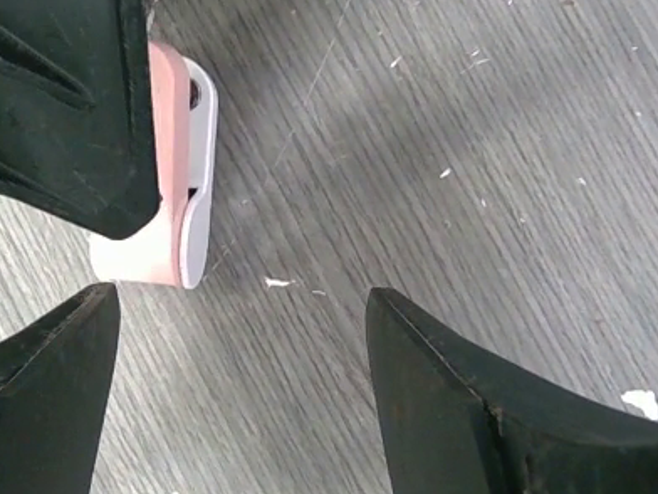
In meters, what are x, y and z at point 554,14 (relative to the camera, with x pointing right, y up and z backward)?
(0.062, 0.065, -0.189)

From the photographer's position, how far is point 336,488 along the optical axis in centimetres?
19.7

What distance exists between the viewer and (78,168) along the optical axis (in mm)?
118

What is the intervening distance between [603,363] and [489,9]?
0.340 ft

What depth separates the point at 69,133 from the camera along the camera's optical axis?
11.1 centimetres

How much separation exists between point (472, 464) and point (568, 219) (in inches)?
4.85

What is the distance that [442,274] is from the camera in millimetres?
193

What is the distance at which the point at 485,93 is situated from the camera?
0.624 feet

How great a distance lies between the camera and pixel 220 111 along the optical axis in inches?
7.57

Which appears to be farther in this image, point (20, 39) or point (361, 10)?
point (361, 10)

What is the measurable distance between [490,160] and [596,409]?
0.116 m

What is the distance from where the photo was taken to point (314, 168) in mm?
192

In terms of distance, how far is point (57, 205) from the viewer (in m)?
0.122

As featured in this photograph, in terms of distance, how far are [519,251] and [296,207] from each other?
0.064 m

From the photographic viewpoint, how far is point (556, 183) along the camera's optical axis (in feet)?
0.627

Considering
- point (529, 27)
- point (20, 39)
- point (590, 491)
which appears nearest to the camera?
point (590, 491)

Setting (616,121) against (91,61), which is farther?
(616,121)

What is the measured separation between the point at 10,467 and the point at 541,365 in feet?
0.491

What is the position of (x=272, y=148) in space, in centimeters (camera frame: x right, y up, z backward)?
(-1.7, 2.9, -19.3)

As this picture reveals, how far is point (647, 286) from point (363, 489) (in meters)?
0.098

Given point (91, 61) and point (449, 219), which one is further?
point (449, 219)

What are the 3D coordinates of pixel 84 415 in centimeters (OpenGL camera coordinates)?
(-4.6, -3.2, -12.0)

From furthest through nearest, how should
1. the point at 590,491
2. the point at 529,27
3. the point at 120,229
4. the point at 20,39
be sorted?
the point at 529,27 → the point at 120,229 → the point at 20,39 → the point at 590,491
